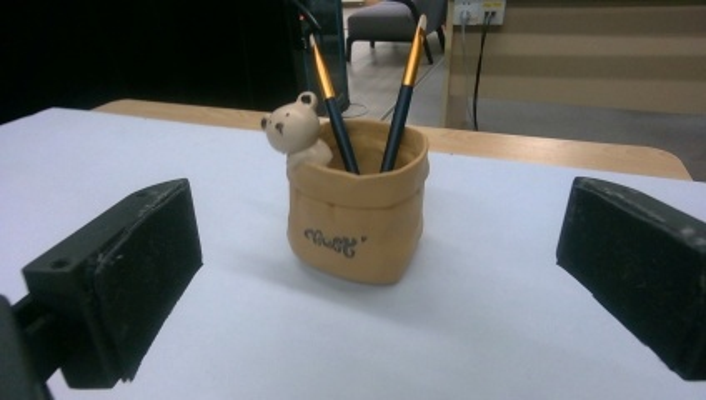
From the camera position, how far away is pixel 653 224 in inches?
2.52

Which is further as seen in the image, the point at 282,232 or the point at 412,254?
the point at 282,232

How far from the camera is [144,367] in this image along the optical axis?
181 millimetres

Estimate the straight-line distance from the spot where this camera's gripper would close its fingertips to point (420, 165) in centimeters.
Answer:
7.8

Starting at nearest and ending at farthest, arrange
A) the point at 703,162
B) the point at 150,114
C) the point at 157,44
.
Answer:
the point at 150,114 < the point at 157,44 < the point at 703,162

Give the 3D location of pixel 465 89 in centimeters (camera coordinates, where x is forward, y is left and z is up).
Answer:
(145.8, -45.9, 45.2)

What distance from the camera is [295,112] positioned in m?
0.18

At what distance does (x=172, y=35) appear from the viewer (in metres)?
1.37

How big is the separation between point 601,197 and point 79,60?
148.0cm

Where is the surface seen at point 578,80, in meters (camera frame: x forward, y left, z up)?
(1.259, -0.796, 0.421)

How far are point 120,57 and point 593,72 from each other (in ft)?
5.38

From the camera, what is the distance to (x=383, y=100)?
2473 millimetres

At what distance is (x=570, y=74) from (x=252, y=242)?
139.1cm

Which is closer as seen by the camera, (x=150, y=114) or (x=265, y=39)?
(x=150, y=114)

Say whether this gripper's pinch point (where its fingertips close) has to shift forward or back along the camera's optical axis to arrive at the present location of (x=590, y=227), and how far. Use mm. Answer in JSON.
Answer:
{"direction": "back", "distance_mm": 35}

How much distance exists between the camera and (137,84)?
1.33m

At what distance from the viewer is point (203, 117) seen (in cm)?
52.2

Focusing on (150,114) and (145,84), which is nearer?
(150,114)

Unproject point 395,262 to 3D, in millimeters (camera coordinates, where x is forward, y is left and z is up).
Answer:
(204, -25, -35)

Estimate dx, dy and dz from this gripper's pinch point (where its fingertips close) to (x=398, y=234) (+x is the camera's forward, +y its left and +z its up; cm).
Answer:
(8.2, -1.6, -1.0)

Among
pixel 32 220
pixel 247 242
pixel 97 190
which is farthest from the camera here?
pixel 97 190

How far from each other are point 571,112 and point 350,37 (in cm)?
198.9

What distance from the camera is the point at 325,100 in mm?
220

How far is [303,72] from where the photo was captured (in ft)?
5.19

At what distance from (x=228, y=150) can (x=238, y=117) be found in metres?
0.15

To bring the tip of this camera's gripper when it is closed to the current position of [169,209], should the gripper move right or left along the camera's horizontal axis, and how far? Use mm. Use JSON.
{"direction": "left", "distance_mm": 47}

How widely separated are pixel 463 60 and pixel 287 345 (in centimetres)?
144.2
